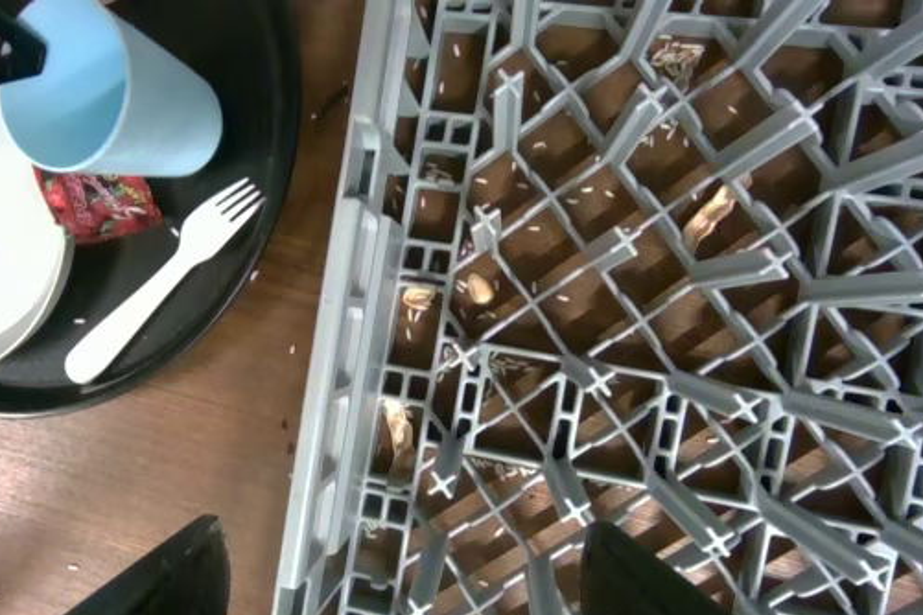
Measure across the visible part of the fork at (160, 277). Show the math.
Actual size ≈ 16.1 cm
Edge pixels: (67, 374), (251, 184)
Size in pixels = sqrt((251 - 67)^2 + (374 - 184)^2) = 264 px
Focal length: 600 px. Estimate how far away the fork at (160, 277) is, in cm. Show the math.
Distance from the camera = focal length * actual size / size in pixels = 600 * 16.1 / 264 = 36.6 cm
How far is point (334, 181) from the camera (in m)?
0.338
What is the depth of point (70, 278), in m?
0.364
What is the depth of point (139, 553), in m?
0.364
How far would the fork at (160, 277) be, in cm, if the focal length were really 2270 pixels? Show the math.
Distance from the camera = focal length * actual size / size in pixels = 2270 * 16.1 / 264 = 138.4 cm
